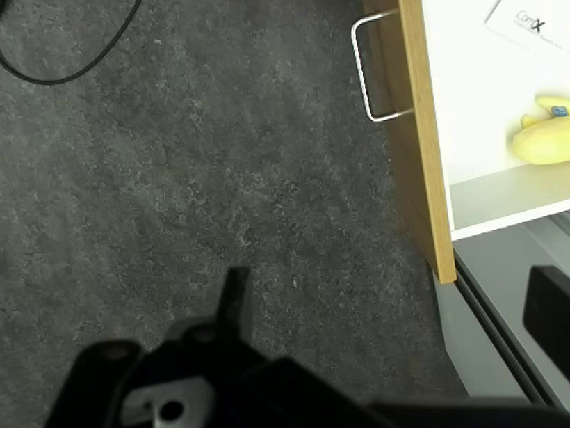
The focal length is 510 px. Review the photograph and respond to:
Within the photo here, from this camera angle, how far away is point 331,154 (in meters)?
1.441

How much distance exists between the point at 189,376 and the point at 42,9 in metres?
1.328

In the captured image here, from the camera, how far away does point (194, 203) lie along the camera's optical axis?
4.917 feet

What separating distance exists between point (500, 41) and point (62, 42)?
107.0cm

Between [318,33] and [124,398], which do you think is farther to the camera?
[318,33]

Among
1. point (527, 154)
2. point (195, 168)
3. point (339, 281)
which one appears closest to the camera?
point (527, 154)

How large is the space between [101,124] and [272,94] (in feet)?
1.506

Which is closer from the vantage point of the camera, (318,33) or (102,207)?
(318,33)

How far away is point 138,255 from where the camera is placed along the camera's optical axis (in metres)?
1.575

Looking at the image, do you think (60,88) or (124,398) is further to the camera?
(60,88)

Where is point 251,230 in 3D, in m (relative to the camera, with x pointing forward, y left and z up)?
(1.557, 0.103, -0.051)

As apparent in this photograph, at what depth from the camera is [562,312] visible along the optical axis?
137mm

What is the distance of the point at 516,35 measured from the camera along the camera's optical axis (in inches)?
21.30

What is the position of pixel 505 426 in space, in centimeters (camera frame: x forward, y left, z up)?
(8.9, -3.9, -3.7)

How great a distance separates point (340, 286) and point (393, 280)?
0.571 ft

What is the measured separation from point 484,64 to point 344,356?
146.1 cm

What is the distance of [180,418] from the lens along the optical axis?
0.115 metres

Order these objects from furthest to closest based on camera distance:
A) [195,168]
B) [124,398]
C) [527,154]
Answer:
[195,168] > [527,154] > [124,398]

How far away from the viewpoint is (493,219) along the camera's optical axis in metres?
0.564

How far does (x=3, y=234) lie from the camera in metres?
1.502

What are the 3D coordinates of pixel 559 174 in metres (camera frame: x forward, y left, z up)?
(0.590, -0.319, 0.046)

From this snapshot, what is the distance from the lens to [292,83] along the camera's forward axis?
1.336 m

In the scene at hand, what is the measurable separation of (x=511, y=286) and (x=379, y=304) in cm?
85.8
